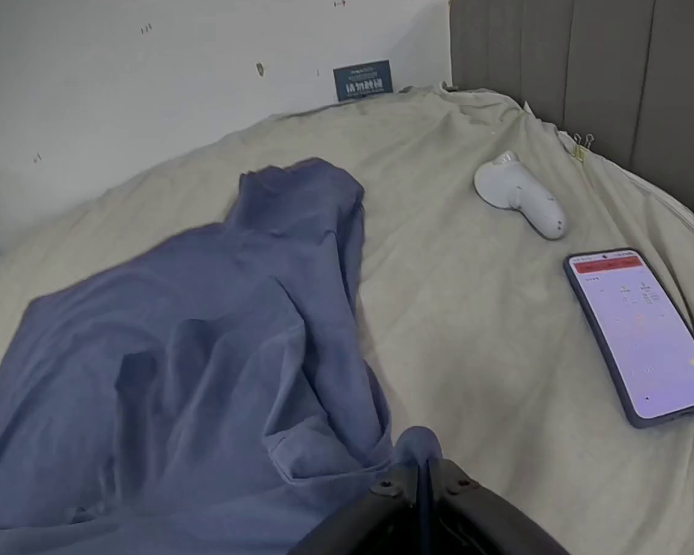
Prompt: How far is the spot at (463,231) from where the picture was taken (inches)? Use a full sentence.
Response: The spot at (463,231) lies at roughly 12 in from the camera.

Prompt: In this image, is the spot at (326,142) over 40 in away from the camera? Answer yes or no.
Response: no

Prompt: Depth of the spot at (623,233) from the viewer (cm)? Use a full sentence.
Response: Seen from the camera, the spot at (623,233) lies at a depth of 26 cm.

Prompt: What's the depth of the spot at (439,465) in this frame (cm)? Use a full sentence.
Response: The spot at (439,465) has a depth from the camera of 9 cm.

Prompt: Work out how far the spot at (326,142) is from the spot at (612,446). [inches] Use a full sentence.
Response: The spot at (326,142) and the spot at (612,446) are 24 in apart.

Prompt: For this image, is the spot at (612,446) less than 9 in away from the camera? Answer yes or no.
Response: yes

